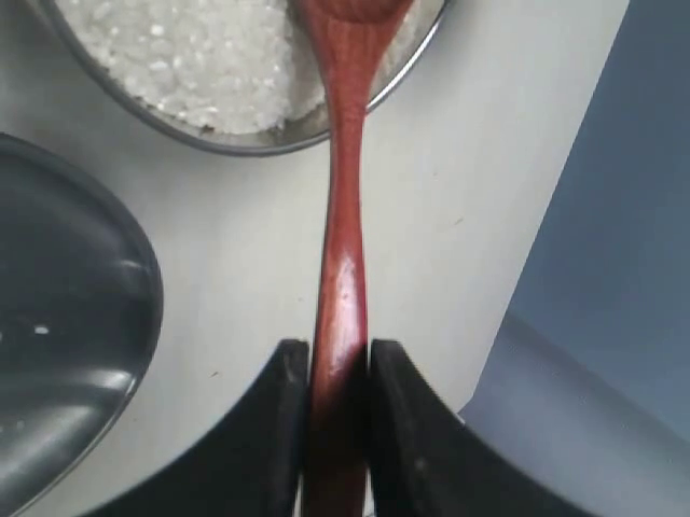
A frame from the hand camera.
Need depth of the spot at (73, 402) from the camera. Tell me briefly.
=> The spot at (73, 402) lies at roughly 238 millimeters from the camera.
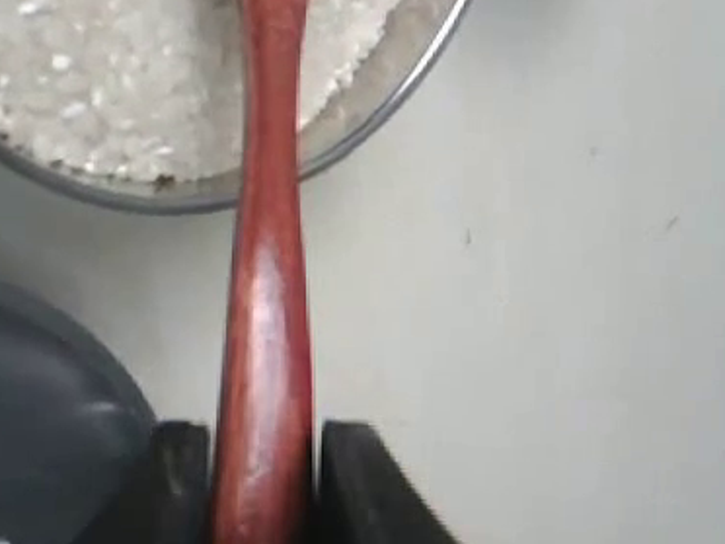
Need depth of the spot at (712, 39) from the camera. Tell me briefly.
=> The spot at (712, 39) lies at roughly 412 millimeters from the camera.
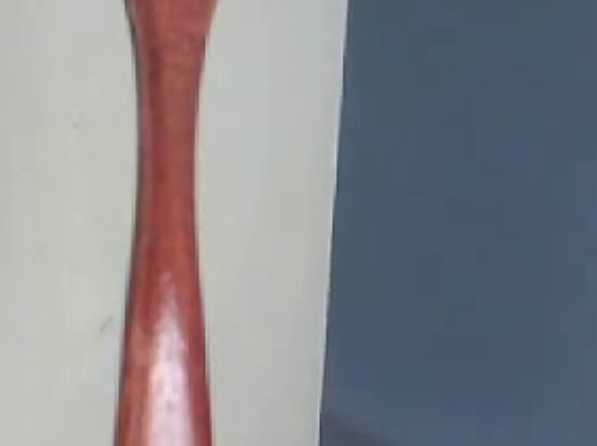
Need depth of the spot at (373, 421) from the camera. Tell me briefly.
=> The spot at (373, 421) lies at roughly 999 millimeters from the camera.
